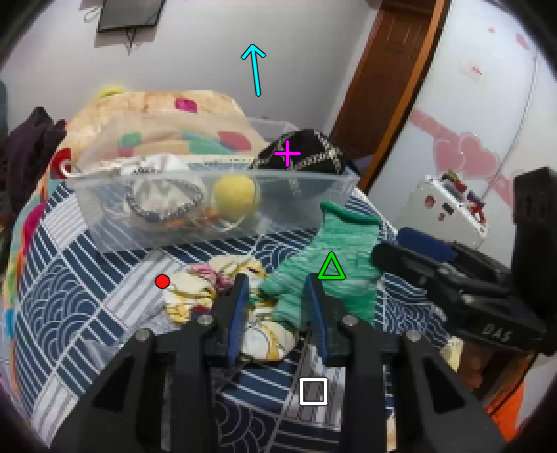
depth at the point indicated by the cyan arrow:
1143 mm
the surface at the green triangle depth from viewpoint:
139 mm
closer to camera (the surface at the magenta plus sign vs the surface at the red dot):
the surface at the red dot
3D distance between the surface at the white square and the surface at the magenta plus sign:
222 mm
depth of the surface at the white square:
112 mm
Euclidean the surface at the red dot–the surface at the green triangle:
125 mm
